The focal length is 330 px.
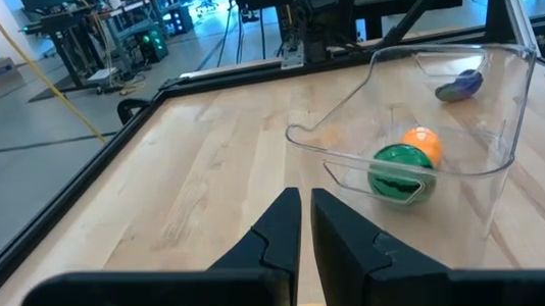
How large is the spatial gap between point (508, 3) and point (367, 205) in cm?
54.0

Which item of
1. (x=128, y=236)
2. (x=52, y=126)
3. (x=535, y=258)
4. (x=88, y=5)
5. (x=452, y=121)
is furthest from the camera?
(x=88, y=5)

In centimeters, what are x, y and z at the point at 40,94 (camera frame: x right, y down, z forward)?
(-309.2, -78.2, 438.9)

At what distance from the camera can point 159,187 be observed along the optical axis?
1.508ft

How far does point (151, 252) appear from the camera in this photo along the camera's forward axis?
1.165 feet

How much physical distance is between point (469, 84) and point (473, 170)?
18.9cm

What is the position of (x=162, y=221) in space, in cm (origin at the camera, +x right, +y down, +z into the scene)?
(-13.0, 8.2, 39.5)

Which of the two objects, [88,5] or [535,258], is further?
[88,5]

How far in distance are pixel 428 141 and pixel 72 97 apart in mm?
4345

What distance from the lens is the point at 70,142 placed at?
9.174ft

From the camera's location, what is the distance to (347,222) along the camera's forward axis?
7.9cm

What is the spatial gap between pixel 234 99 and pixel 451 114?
0.403 meters

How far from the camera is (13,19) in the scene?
3961 millimetres

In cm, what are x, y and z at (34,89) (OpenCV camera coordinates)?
(-341.9, -91.5, 472.7)

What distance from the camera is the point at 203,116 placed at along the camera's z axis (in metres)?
0.641

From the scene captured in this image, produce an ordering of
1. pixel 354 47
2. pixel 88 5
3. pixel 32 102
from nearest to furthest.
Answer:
pixel 354 47 < pixel 88 5 < pixel 32 102

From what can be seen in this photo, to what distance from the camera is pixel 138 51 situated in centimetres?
413.0

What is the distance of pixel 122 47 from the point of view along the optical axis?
148.18 inches

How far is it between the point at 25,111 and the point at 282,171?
452.0 centimetres

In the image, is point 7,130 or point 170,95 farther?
point 7,130

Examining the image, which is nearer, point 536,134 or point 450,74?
point 536,134

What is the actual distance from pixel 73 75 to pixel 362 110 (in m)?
4.009

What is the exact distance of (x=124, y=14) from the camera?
12.837 feet
